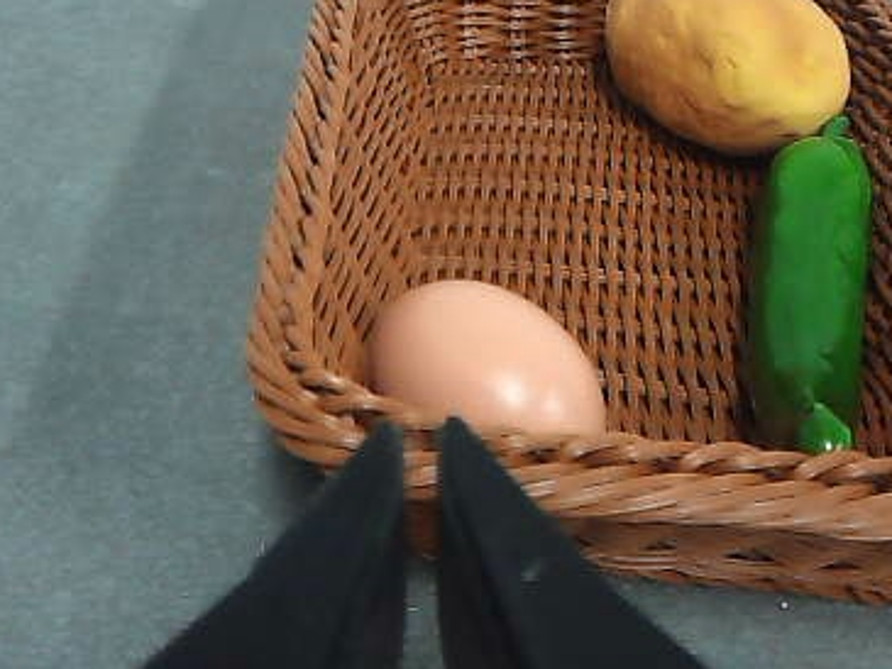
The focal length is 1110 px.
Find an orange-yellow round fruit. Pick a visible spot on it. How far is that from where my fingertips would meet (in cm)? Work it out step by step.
Where the fingertips would meet: at (430, 453), depth ≈ 12.3 cm
Orange-yellow round fruit: at (722, 50), depth ≈ 35.3 cm
Forward = object depth − fingertip depth = 35.3 − 12.3 = 23.0 cm
Right of the fingertips ≈ 9.4 cm
Down from the fingertips ≈ -7.3 cm
Distance = √(forward² + right² + down²) = √(23.0² + 9.4² + (-7.3)²) = 25.9 cm
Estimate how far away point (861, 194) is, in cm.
32.2
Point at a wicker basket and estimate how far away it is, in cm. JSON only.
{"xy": [465, 142], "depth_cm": 38.4}
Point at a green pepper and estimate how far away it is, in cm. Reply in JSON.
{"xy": [812, 216], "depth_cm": 31.2}
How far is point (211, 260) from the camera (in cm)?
33.4
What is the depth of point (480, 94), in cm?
41.3
